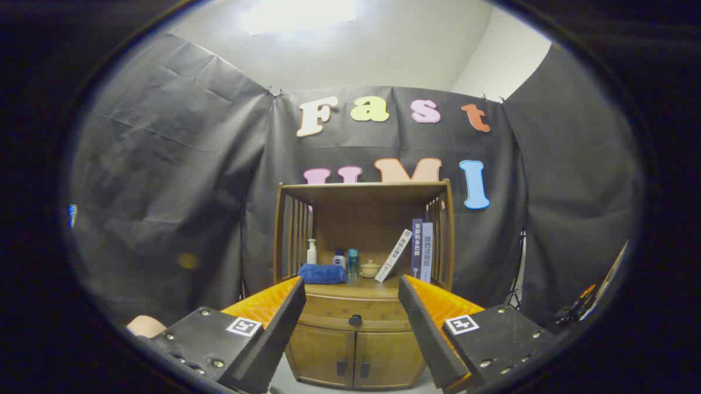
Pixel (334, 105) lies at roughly 128.1 centimeters from the camera.
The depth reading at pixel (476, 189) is 92.0 centimeters.
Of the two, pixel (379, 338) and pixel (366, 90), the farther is pixel (366, 90).
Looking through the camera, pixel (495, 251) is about 78.6 centimeters away.
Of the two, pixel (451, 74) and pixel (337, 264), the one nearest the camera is pixel (337, 264).
